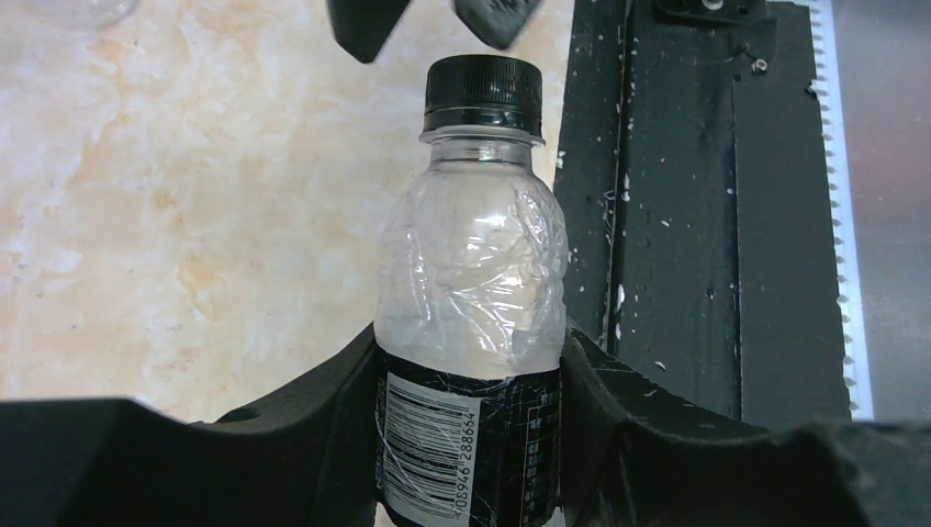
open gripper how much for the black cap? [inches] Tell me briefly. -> The true width of the black cap is 0.6 inches.
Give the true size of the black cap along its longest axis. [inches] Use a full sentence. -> Measured along its longest side, the black cap is about 1.1 inches.
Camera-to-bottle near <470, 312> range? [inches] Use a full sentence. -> The distance from the camera to the bottle near <470, 312> is 4.0 inches.
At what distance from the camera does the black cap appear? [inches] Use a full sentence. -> As far as I can tell, the black cap is 4.2 inches from the camera.
